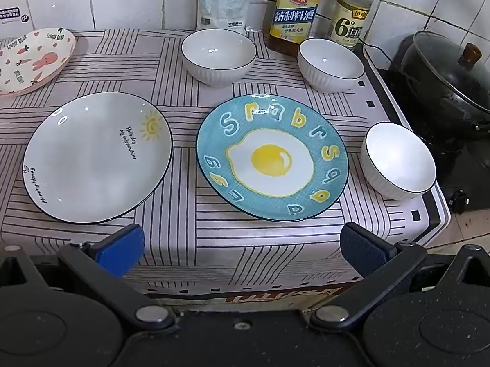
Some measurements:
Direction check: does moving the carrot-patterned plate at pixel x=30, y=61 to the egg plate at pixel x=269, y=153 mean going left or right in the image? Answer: right
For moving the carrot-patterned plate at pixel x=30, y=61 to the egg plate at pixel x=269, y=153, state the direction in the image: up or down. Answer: down
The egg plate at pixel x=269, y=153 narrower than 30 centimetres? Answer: yep
